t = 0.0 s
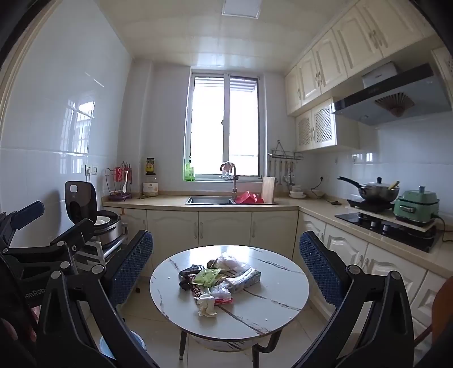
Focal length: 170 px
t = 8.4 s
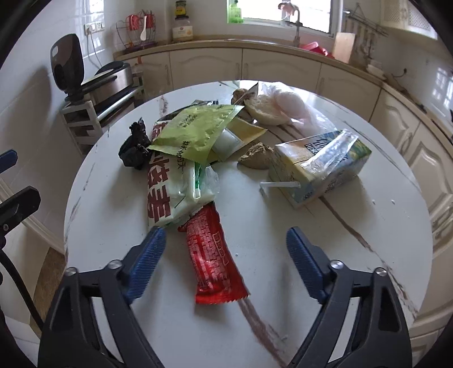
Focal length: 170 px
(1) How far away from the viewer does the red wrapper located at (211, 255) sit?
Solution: Approximately 0.3 ft.
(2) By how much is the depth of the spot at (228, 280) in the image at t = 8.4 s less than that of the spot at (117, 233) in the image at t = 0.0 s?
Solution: 2.9 ft.
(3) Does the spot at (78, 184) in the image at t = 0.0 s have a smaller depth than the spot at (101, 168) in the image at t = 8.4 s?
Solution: No.
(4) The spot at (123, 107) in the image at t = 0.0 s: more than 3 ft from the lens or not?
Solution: Yes.
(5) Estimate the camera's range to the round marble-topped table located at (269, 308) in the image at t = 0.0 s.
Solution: Approximately 1.3 ft.
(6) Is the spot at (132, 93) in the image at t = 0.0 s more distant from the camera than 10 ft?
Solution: No.
